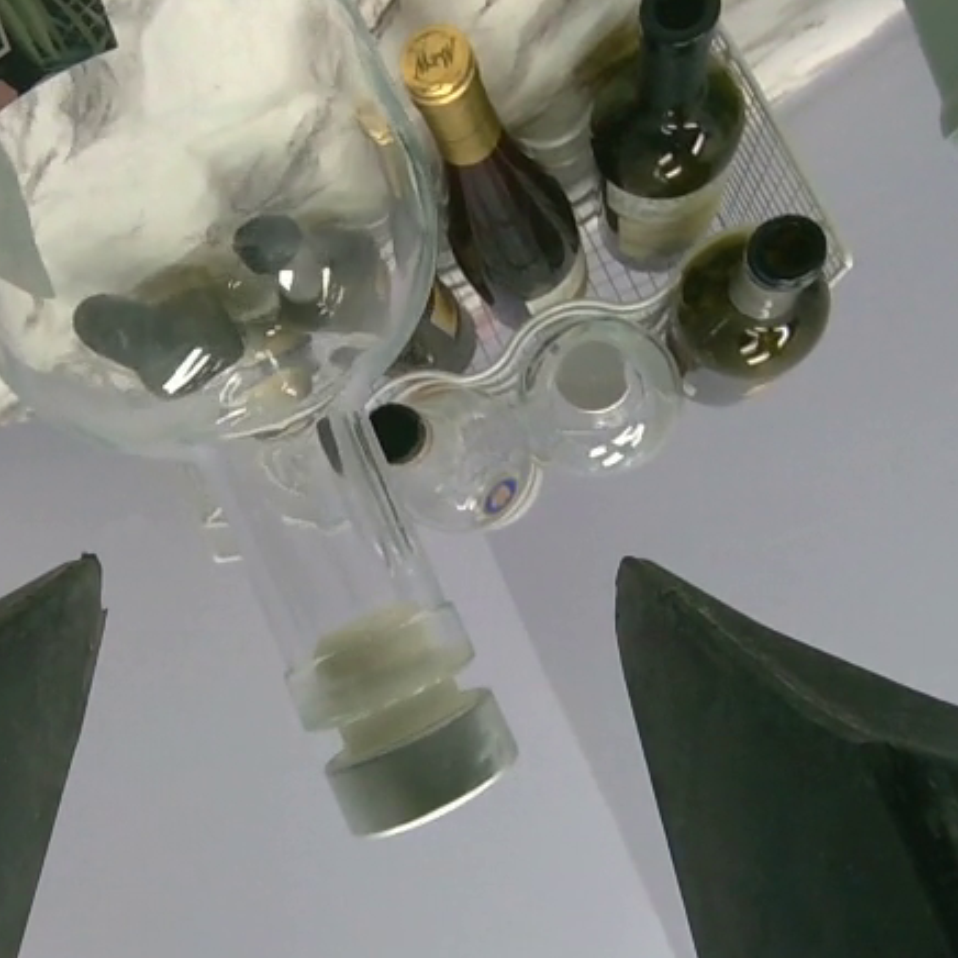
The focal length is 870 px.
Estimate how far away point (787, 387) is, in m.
0.672
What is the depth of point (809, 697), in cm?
8.2
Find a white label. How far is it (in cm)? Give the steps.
Position in the image: (653, 229)
Edge pixels: (610, 222), (713, 218)
Apparent size = sqrt((713 - 610)^2 + (222 - 218)^2) = 103 px
Real size ≈ 5.6 cm
Distance from the camera = focal length * real size / apparent size = 870 * 5.6 / 103 = 47.3 cm
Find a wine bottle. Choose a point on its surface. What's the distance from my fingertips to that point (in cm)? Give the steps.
Where the fingertips would meet: at (359, 574), depth ≈ 14.9 cm
Wine bottle: at (754, 295), depth ≈ 36.1 cm
Forward = object depth - fingertip depth = 36.1 - 14.9 = 21.2 cm
Right of the fingertips ≈ 15.8 cm
Down from the fingertips ≈ -8.9 cm
Straight-line distance = sqrt(forward^2 + right^2 + down^2) = sqrt(21.2^2 + 15.8^2 + (-8.9)^2) = 27.9 cm
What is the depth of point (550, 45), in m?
0.403
